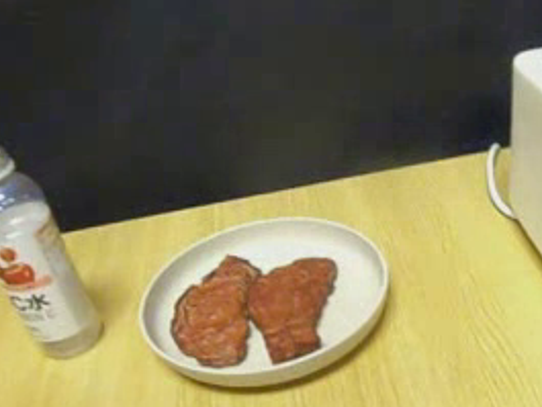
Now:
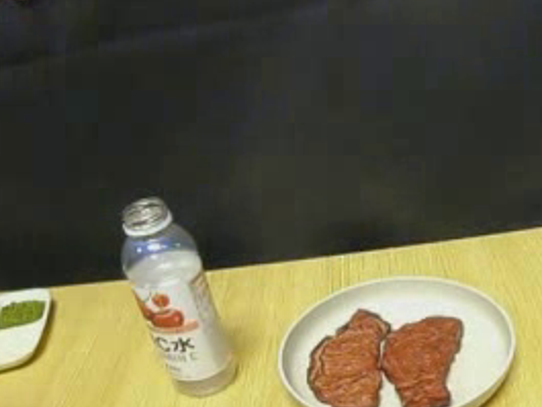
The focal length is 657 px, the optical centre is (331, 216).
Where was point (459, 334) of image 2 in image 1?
[331, 275]
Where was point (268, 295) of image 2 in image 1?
[137, 249]
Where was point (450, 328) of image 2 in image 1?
[322, 269]
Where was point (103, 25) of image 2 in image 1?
out of view
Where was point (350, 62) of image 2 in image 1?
[207, 3]
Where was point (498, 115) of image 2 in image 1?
[366, 51]
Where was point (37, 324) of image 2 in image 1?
out of view
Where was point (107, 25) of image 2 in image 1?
out of view
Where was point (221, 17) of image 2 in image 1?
out of view
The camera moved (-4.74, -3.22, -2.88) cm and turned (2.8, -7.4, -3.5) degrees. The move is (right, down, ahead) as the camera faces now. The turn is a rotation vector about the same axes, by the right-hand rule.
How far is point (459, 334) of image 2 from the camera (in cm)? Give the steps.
Same point in image 1: (331, 275)
Lens distortion: too large to triangulate
Depth: about 54.8 cm
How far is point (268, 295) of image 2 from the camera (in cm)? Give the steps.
Same point in image 1: (137, 249)
Lens distortion: too large to triangulate
Depth: about 68.6 cm
